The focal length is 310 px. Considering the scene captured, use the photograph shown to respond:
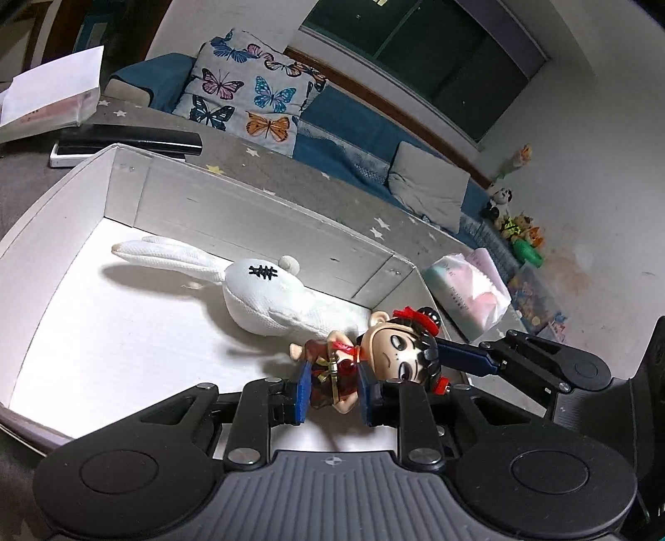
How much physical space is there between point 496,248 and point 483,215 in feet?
1.254

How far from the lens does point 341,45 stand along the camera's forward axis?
175.3 centimetres

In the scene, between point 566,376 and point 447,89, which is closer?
point 566,376

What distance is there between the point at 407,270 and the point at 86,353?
0.872ft

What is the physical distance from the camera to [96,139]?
8.12 inches

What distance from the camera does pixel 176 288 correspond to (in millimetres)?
200

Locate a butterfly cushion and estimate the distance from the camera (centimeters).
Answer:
[249, 100], 118.9 centimeters

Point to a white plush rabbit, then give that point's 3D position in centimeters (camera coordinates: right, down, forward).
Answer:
(266,294), at (-4.2, 0.1, 18.6)

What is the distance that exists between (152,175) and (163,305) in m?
0.094

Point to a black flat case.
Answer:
(129, 142)

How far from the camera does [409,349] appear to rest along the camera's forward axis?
0.172m

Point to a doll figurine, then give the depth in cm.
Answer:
(374, 354), 17.0 cm

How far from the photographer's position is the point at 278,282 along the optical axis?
19.2 centimetres

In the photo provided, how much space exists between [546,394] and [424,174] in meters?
1.914

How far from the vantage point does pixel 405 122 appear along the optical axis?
2064 millimetres

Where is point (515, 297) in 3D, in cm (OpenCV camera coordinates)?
(116.2, 3.0, 175.1)

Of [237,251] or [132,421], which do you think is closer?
[132,421]

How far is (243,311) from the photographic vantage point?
0.186m

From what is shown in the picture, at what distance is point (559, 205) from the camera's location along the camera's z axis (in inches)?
71.56

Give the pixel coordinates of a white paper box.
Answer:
(50, 100)

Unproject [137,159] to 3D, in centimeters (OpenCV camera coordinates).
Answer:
(-14.0, -9.4, 17.1)

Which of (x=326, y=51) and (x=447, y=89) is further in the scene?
(x=447, y=89)
